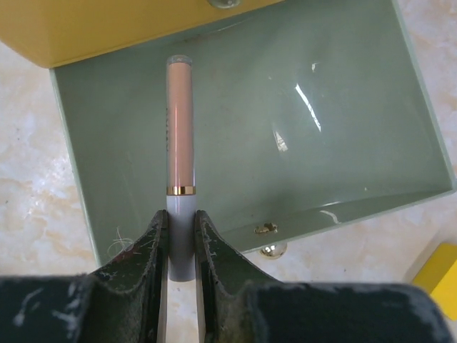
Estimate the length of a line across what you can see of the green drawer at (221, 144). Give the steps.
Actual span ≈ 21.3 cm
Edge pixels: (78, 187), (423, 85)
Span in the image = √((423 − 78)² + (187 − 85)²) = 360 px
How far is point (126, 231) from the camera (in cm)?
20.6
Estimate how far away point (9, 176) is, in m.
0.274
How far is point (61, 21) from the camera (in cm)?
14.5
